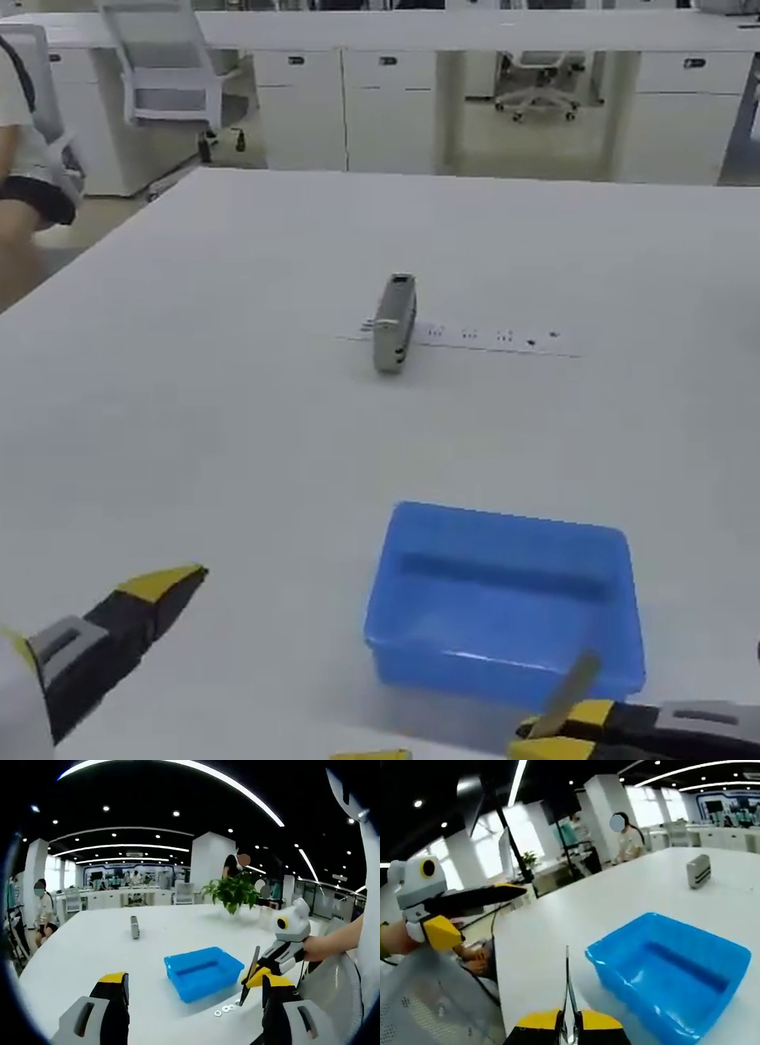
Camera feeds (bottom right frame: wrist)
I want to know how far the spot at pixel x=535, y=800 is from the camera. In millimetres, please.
3976 mm from the camera.

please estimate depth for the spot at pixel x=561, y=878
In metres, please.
The depth is 2.917 m.

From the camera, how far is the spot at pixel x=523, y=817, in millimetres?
That's 3947 mm.

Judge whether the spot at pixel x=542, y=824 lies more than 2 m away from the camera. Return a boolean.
True

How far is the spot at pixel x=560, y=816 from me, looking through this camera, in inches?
About 69.4 in from the camera.

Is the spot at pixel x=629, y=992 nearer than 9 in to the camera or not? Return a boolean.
True

